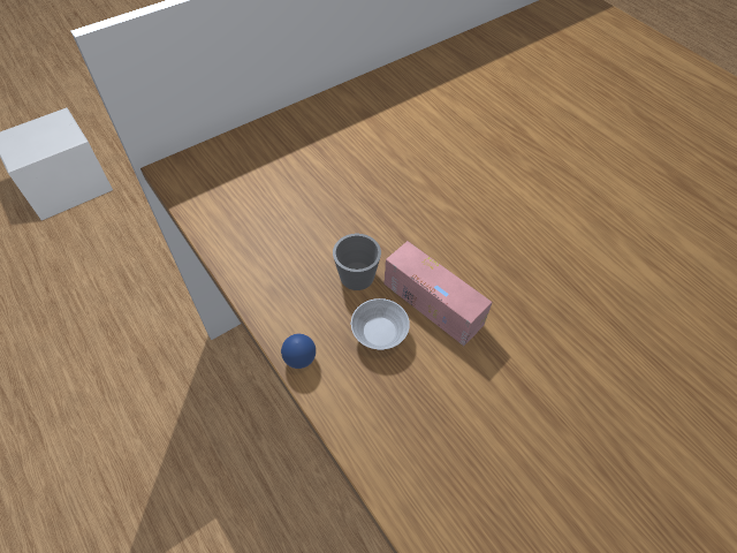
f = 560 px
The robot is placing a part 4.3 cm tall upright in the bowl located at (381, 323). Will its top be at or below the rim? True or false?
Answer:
false
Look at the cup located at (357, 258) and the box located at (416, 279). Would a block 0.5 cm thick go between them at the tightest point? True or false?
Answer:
true
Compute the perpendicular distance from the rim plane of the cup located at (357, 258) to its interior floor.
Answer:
5.9 cm
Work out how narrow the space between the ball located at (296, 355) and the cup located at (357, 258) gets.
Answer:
11.3 cm
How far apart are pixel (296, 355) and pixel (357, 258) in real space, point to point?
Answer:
21.1 cm
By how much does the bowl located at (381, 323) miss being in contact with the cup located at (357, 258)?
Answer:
3.6 cm
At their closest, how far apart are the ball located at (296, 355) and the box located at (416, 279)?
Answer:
15.9 cm
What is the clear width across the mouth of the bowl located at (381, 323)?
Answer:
8.3 cm
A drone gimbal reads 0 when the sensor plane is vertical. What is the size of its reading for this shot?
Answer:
55 degrees
